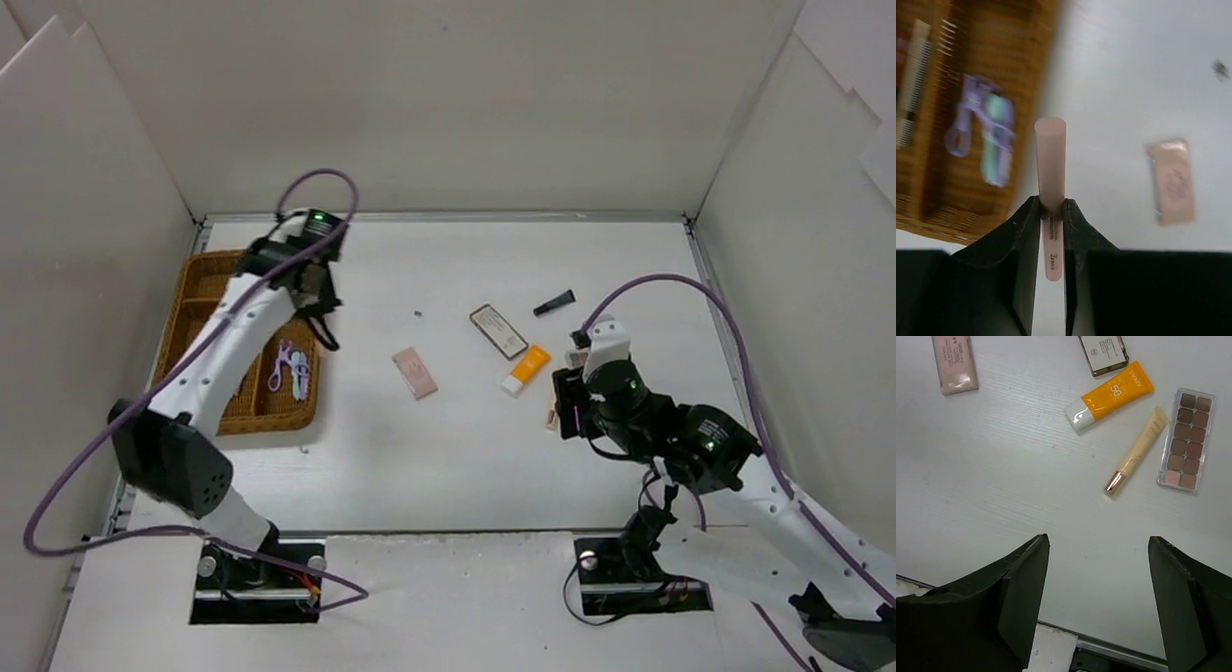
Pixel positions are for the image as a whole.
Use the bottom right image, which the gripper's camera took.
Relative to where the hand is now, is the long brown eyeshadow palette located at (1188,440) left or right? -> right
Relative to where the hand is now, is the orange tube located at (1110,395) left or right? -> right
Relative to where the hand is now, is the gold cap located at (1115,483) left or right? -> right
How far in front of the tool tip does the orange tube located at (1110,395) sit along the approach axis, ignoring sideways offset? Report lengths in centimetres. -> 24.4 cm
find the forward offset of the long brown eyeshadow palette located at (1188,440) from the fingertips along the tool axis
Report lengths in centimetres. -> 21.2 cm
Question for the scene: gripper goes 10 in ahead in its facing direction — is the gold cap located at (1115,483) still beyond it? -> no
